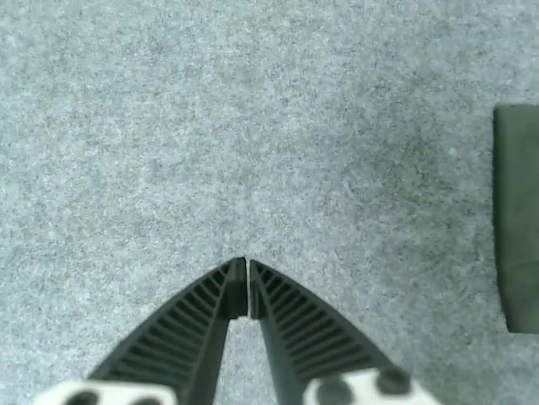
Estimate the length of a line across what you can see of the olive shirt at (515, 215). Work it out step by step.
Real size ~ 16.5 cm
Endpoints: (515, 105), (515, 332)
Size in pixels = 332 - 105 = 227 px
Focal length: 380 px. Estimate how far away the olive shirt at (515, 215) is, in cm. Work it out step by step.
Depth = focal length * real size / size in pixels = 380 * 16.5 / 227 = 27.6 cm
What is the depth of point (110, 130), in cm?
30.7
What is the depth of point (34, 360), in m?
0.30
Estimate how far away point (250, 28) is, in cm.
30.3
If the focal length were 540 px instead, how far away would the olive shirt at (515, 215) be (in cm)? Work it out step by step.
Depth = focal length * real size / size in pixels = 540 * 16.5 / 227 = 39.3 cm
